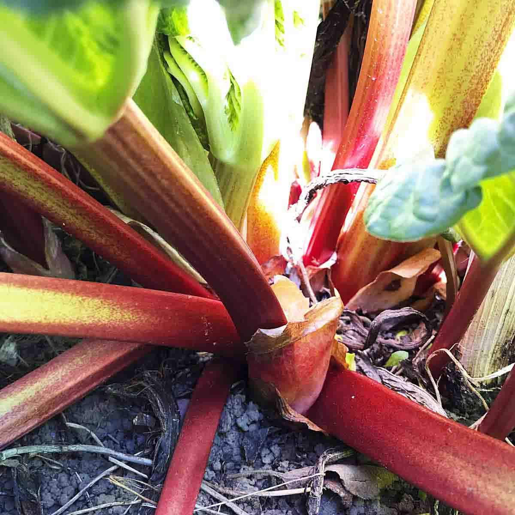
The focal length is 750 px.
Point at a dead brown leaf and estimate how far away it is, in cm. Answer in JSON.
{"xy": [393, 284], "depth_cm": 57.4}
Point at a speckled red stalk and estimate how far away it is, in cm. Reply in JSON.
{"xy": [461, 312], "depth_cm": 46.8}
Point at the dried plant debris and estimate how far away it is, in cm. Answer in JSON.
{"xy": [162, 412], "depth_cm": 49.3}
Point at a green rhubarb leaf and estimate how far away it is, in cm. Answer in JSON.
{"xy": [174, 121], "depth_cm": 51.4}
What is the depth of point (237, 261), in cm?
42.6
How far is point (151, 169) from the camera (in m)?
0.369
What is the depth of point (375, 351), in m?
0.547
